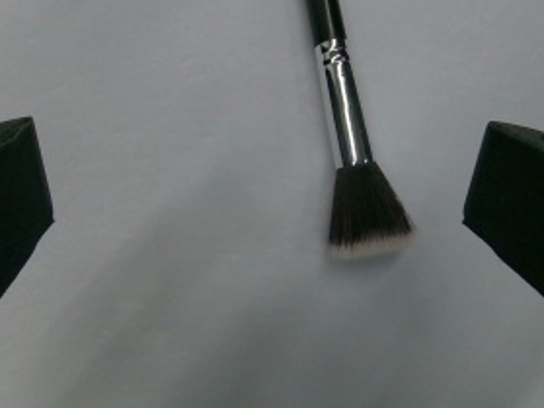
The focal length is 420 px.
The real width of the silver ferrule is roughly 1.1 cm.
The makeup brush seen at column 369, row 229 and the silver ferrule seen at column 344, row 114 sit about 4.3 cm from each other.
